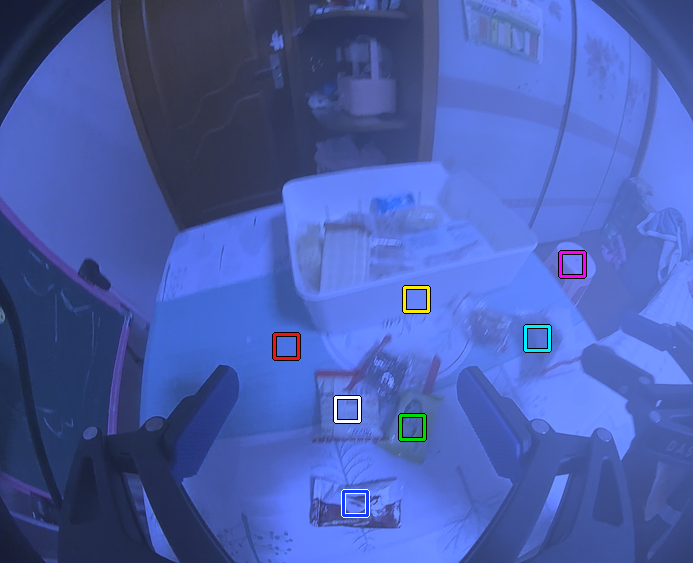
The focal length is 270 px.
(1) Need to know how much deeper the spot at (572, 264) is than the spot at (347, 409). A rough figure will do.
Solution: 24 inches
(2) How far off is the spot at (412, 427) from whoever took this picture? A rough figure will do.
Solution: 9 inches
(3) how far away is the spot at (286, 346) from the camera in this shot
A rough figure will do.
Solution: 12 inches
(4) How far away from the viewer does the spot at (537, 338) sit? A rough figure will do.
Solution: 10 inches
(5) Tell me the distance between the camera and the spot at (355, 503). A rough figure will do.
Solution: 7 inches
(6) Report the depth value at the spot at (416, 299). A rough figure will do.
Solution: 12 inches
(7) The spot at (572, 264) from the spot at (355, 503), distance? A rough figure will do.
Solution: 48 inches
